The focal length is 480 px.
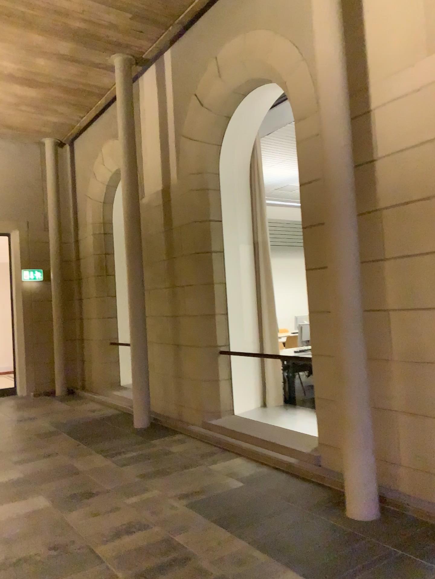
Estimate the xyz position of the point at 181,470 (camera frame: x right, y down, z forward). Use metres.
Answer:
(-0.31, 1.67, 4.30)

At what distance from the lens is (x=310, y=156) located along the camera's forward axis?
14.0 feet

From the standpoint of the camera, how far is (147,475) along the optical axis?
4.23 m

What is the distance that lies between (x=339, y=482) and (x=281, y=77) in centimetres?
368

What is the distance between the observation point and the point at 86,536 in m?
3.16

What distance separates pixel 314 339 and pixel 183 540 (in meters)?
1.99

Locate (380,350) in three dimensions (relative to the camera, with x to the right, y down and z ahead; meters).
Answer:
(1.27, 0.52, 3.74)

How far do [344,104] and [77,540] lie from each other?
340 cm

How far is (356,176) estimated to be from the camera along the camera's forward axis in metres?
3.83

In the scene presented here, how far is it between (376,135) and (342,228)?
962 millimetres

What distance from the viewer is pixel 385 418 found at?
3725mm

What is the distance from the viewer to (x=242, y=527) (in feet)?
10.3

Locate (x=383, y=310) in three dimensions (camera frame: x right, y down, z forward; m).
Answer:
(1.27, 0.20, 3.69)

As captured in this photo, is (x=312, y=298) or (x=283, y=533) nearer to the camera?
(x=283, y=533)

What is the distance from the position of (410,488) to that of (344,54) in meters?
3.16

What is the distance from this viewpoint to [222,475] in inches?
162

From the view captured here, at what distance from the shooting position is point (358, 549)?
9.22 feet

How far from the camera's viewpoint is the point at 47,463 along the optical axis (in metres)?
4.66

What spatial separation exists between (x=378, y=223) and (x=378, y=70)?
3.85 ft
